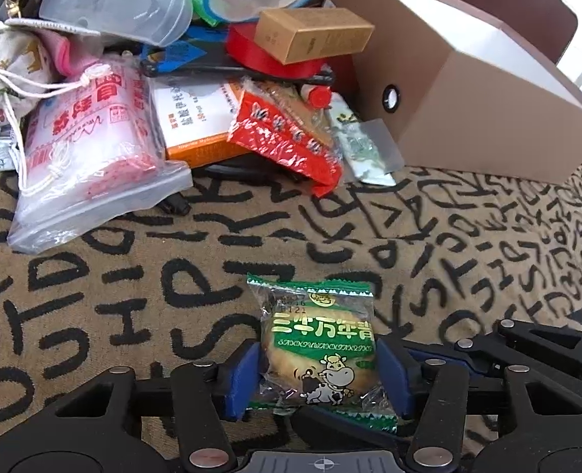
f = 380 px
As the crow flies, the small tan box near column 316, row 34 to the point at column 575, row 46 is 0.805 meters.
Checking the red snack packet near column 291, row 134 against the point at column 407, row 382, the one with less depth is the point at column 407, row 382.
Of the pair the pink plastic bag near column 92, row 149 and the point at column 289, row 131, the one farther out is the point at column 289, row 131.
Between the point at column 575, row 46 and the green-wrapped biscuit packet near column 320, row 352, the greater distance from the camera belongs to the point at column 575, row 46.
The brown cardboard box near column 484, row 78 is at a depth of 0.249 meters.
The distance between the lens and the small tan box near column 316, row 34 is 0.207 meters.
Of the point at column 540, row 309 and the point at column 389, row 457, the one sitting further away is the point at column 540, row 309.
